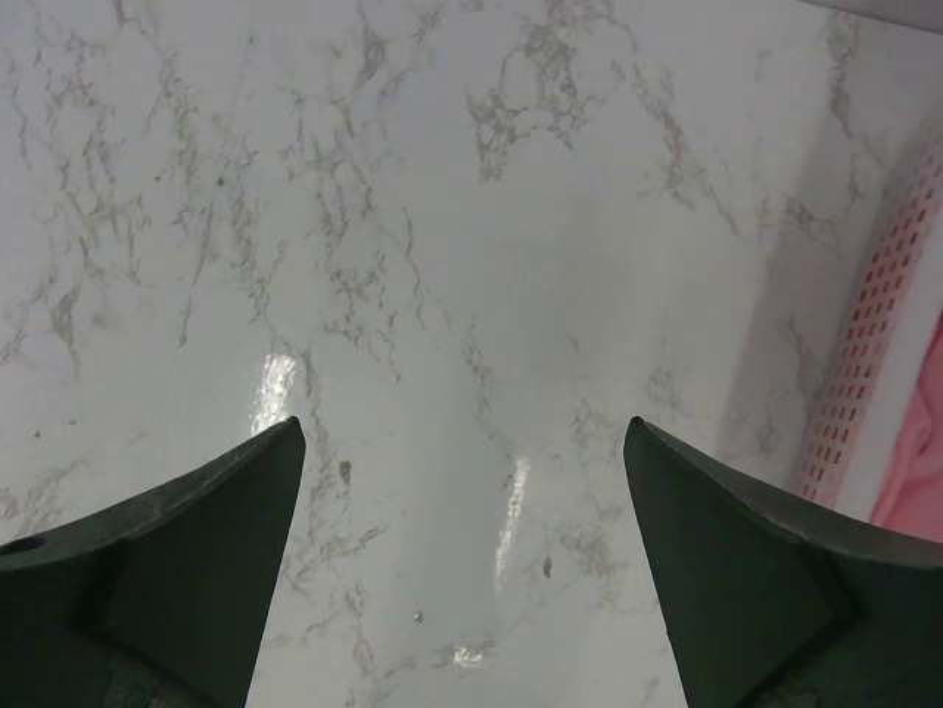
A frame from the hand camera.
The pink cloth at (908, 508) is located 22 cm from the end effector's fingertips.
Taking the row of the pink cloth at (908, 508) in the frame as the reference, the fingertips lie above it.
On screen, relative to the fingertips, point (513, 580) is lower.
